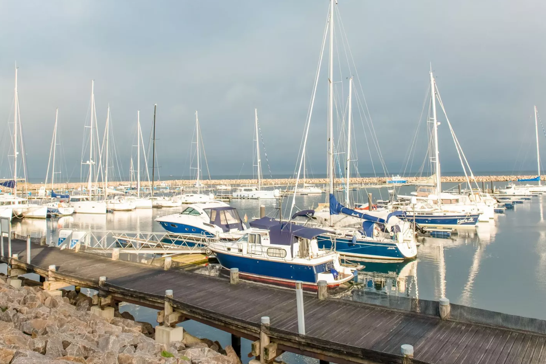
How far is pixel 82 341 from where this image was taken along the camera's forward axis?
9544 millimetres

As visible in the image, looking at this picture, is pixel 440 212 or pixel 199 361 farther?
pixel 440 212

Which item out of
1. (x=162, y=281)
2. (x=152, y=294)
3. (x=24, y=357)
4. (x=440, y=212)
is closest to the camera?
(x=24, y=357)

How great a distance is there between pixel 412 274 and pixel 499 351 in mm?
15702

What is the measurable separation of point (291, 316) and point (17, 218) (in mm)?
46710

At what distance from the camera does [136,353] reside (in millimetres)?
9383

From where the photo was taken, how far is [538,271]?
23.3 metres

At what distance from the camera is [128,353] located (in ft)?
31.4

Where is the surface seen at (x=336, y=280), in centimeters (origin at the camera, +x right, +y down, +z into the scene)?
(291, 452, 1730)

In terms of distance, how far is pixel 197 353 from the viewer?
10.3 meters

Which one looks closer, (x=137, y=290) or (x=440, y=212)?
(x=137, y=290)

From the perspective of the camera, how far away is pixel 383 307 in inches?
428

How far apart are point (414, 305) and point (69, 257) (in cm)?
1633

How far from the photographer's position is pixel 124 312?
600 inches

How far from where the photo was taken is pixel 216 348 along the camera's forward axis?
12.0m

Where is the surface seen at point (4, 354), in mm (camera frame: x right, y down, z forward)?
(-5623, 3625, 8029)

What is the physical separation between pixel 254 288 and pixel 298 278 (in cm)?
452

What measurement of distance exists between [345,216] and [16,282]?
19.7 meters

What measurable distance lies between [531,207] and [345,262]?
50.6 metres

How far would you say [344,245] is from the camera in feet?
83.2

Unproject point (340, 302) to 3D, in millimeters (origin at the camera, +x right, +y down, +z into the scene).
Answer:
(2081, 3680, 11600)

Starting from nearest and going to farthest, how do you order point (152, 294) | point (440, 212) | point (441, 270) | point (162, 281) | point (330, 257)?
point (152, 294)
point (162, 281)
point (330, 257)
point (441, 270)
point (440, 212)

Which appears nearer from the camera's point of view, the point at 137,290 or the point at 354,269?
the point at 137,290
